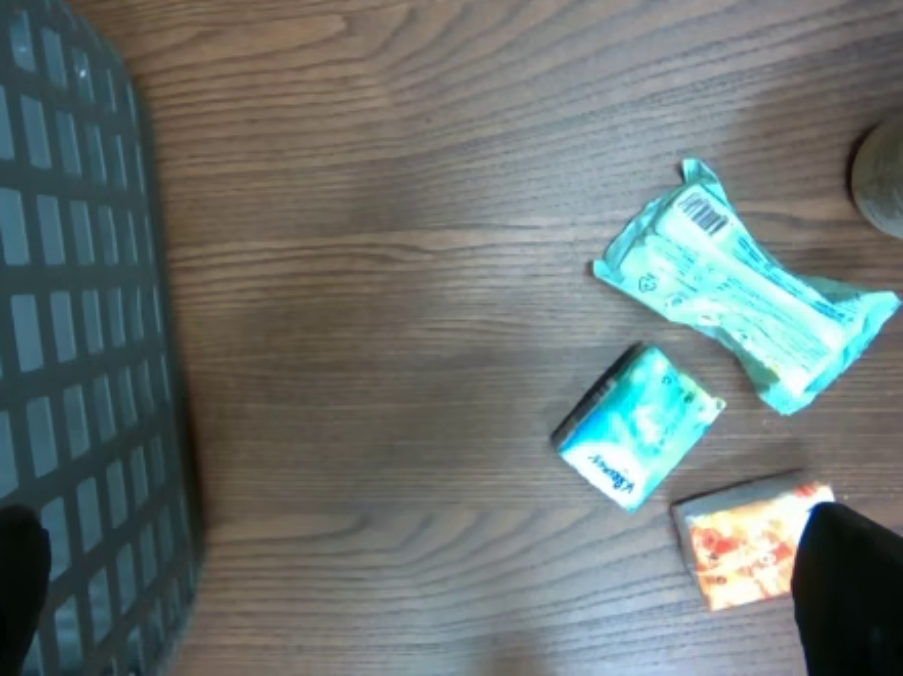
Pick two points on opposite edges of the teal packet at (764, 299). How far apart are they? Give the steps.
Actual size ≈ 12.5 cm
Endpoints: (643, 209), (851, 364)
Apparent size = √((851 - 643)² + (364 - 209)²) = 259 px
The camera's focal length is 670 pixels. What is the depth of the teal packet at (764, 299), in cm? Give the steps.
Distance = focal length × actual size / apparent size = 670 × 12.5 / 259 = 32.3 cm
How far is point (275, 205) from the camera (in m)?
0.382
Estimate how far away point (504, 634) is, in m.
0.385
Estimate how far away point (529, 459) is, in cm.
37.6
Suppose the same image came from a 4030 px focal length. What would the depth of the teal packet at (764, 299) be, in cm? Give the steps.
Distance = focal length × actual size / apparent size = 4030 × 12.5 / 259 = 194.5 cm
